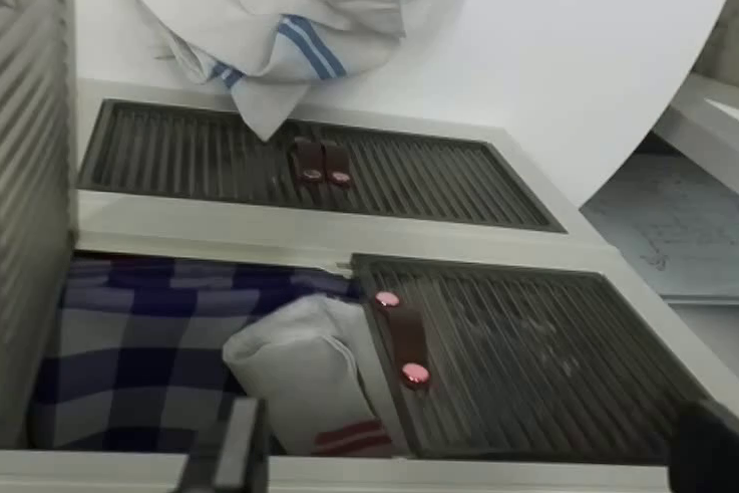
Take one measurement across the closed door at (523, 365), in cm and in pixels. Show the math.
Actual span ~ 19.4 cm
Opposite edges: (376, 354), (697, 379)
Apparent span = sqrt((697 - 376)**2 + (379 - 354)**2) = 322 px
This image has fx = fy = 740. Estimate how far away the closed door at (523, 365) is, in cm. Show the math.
Distance from the camera = focal length * actual span / apparent span = 740 * 19.4 / 322 = 44.6 cm
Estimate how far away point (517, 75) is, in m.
0.773
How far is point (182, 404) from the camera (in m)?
0.550
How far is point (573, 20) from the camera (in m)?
0.748
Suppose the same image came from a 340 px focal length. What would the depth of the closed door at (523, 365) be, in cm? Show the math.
Distance from the camera = focal length * actual span / apparent span = 340 * 19.4 / 322 = 20.5 cm
